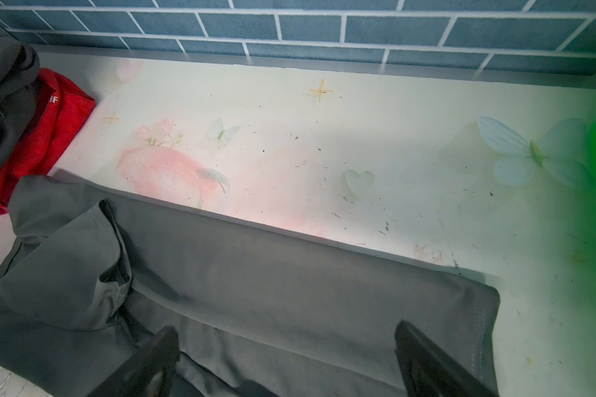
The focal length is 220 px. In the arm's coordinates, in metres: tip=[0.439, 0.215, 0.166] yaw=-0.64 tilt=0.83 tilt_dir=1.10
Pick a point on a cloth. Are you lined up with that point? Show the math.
Cloth: at (270, 292)
Going straight down, the gripper lands at: (306, 310)
Offset right in the image ≈ -0.038 m
Offset up in the image ≈ 0.017 m
Image right, in the arm's axes = (cos(yaw), sin(yaw)) = (cos(-0.64), sin(-0.64)) = (0.802, -0.597)
Image up, in the arm's axes = (-sin(yaw), cos(yaw)) = (0.597, 0.802)
Move = offset right * image right + offset up * image up = -0.038 * (0.802, -0.597) + 0.017 * (0.597, 0.802) = (-0.020, 0.036) m
Goal = tip + move = (0.439, 0.215) + (-0.020, 0.036) = (0.419, 0.251) m
Length of the move = sqrt((-0.020)^2 + 0.036^2) = 0.041 m
Lined up (within 0.02 m)? 0.041 >= 0.02, so no
